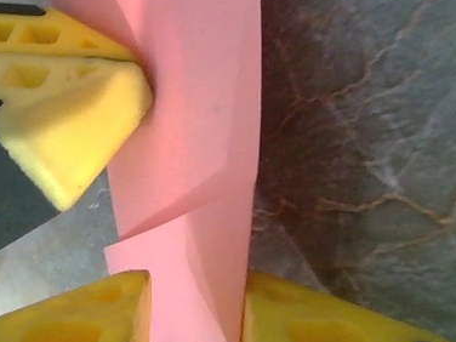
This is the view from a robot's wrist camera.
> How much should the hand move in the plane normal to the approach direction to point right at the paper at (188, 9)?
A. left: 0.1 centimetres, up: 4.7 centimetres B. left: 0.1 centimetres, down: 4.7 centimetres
A.
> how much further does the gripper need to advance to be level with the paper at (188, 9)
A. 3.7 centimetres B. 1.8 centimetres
A.
